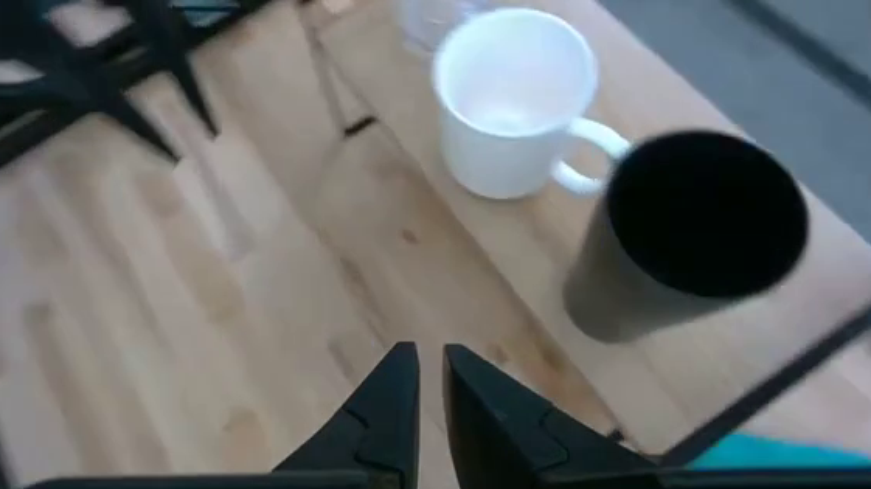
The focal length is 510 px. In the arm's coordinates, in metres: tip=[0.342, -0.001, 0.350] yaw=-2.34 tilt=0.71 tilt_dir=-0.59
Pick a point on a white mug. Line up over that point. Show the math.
White mug: at (514, 76)
Where the gripper would land: (470, 434)
Error right in the image ≈ 0.041 m
Error up in the image ≈ 0.209 m
Image right, in the arm's axes = (cos(yaw), sin(yaw)) = (cos(-2.34), sin(-2.34)) = (-0.696, -0.718)
Image up, in the arm's axes = (-sin(yaw), cos(yaw)) = (0.718, -0.696)
Move = error right × image right + error up × image up = 0.041 × (-0.696, -0.718) + 0.209 × (0.718, -0.696) = (0.122, -0.175) m
Goal = tip + move = (0.342, -0.001) + (0.122, -0.175) = (0.464, -0.176) m
Distance to move = √(0.122² + (-0.175)²) = 0.213 m
Already lined up (within 0.02 m)? 0.213 ≥ 0.02, so no
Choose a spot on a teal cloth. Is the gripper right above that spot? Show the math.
Teal cloth: at (742, 450)
Where the gripper would land: (470, 434)
Error right in the image ≈ 0.219 m
Error up in the image ≈ -0.015 m
Image right, in the arm's axes = (cos(yaw), sin(yaw)) = (cos(-2.34), sin(-2.34)) = (-0.696, -0.718)
Image up, in the arm's axes = (-sin(yaw), cos(yaw)) = (0.718, -0.696)
Move = error right × image right + error up × image up = 0.219 × (-0.696, -0.718) + (-0.015) × (0.718, -0.696) = (-0.163, -0.147) m
Goal = tip + move = (0.342, -0.001) + (-0.163, -0.147) = (0.179, -0.148) m
Distance to move = √((-0.163)² + (-0.147)²) = 0.219 m
Lined up (within 0.02 m)? 0.219 ≥ 0.02, so no
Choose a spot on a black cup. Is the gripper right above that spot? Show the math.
Black cup: at (697, 233)
Where the gripper would land: (470, 434)
Error right in the image ≈ 0.120 m
Error up in the image ≈ 0.086 m
Image right, in the arm's axes = (cos(yaw), sin(yaw)) = (cos(-2.34), sin(-2.34)) = (-0.696, -0.718)
Image up, in the arm's axes = (-sin(yaw), cos(yaw)) = (0.718, -0.696)
Move = error right × image right + error up × image up = 0.120 × (-0.696, -0.718) + 0.086 × (0.718, -0.696) = (-0.022, -0.146) m
Goal = tip + move = (0.342, -0.001) + (-0.022, -0.146) = (0.320, -0.147) m
Distance to move = √((-0.022)² + (-0.146)²) = 0.148 m
Lined up (within 0.02 m)? 0.148 ≥ 0.02, so no
